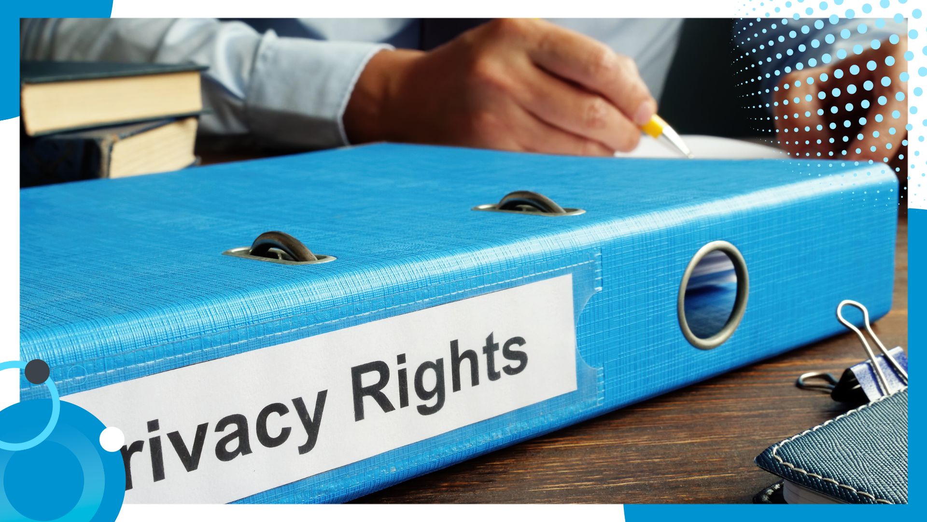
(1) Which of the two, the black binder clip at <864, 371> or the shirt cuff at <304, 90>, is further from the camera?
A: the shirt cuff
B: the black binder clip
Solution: A
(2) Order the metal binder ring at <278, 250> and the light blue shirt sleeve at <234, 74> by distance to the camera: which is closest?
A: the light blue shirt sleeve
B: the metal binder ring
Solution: B
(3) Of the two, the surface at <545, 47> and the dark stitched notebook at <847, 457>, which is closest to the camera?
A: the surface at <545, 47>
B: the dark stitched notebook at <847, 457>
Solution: B
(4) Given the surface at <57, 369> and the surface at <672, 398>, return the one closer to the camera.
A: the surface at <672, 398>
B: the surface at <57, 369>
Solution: B
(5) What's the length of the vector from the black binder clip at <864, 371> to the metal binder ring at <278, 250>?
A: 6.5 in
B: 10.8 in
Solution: A
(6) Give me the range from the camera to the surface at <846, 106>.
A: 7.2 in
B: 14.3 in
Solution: B
